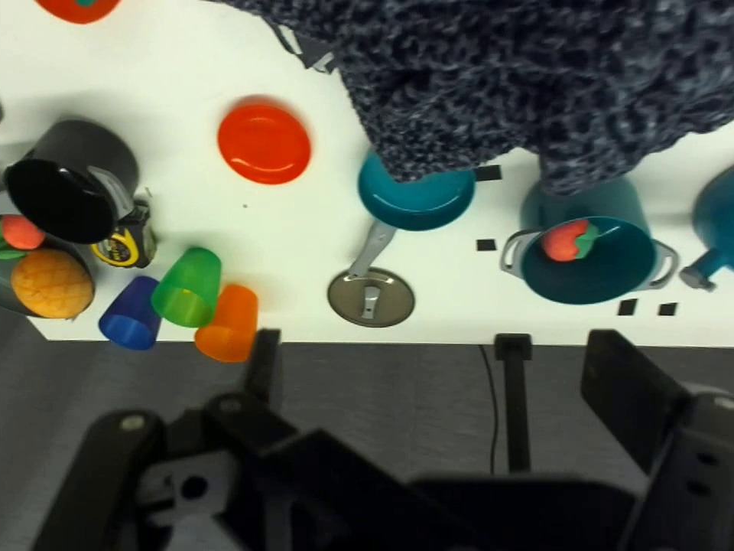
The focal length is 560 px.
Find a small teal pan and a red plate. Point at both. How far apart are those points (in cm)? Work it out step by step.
Small teal pan: at (422, 202), depth ≈ 58.3 cm
Red plate: at (263, 141), depth ≈ 56.5 cm
Gap across the image ≈ 17.4 cm
Depth gap = 58.3 − 56.5 = 1.8 cm
Total distance = √(gap across the image² + depth gap²) = √(17.4² + 1.8²) = 17.5 cm
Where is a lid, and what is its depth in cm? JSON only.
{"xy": [370, 298], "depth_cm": 72.5}
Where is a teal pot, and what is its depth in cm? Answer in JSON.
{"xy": [586, 268], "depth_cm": 55.5}
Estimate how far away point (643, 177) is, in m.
0.53
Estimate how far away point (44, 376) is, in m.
1.28
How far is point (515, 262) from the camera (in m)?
0.53
